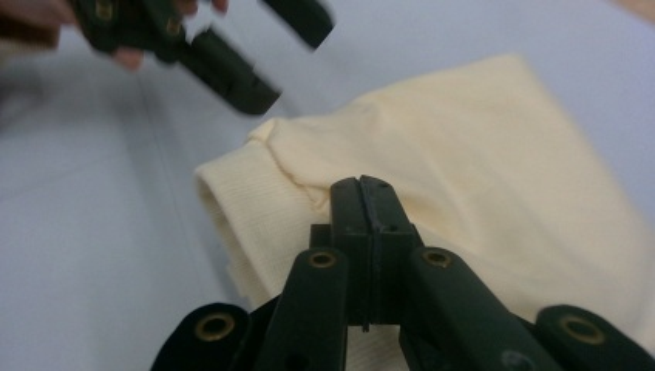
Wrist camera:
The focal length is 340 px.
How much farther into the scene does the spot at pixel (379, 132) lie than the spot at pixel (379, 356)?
85 mm
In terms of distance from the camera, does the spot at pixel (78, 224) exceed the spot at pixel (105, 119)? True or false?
false
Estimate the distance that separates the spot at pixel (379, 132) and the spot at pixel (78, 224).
192 mm
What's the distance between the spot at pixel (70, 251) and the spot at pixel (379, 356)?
202 mm
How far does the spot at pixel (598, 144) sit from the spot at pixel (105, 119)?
348 mm
